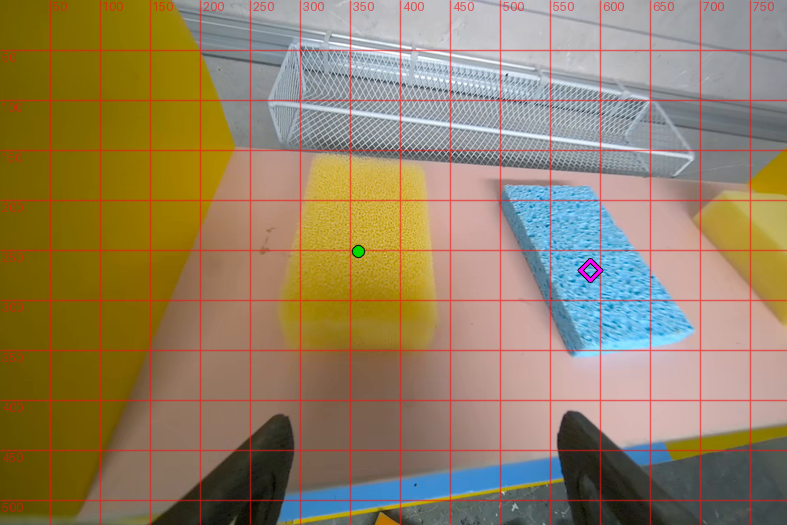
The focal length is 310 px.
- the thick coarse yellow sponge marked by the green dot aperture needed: 6.9 centimeters
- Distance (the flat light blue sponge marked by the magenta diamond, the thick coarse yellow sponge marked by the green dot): 13.8 centimeters
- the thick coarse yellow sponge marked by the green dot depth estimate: 15.4 centimeters
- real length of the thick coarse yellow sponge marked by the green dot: 11.3 centimeters
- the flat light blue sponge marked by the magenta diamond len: 12.2 centimeters
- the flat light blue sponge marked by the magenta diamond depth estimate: 18.6 centimeters
